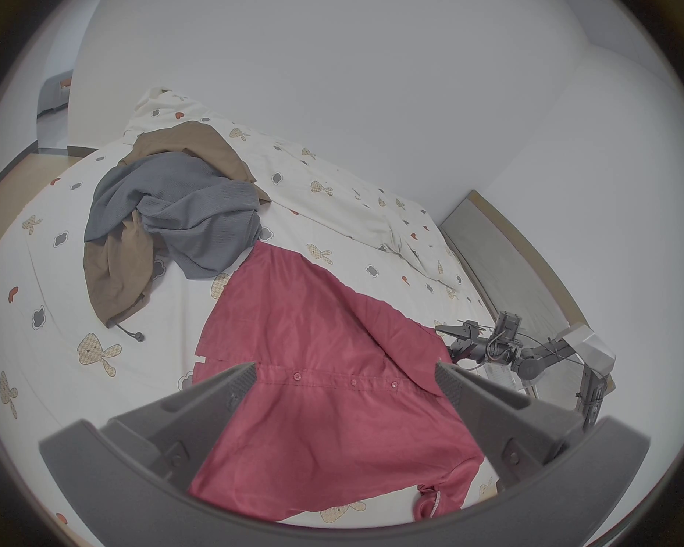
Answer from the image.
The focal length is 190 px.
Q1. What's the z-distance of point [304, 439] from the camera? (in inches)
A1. about 8.5 inches

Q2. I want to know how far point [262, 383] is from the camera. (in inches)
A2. about 9.5 inches

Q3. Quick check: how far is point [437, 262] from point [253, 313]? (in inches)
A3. about 27.4 inches

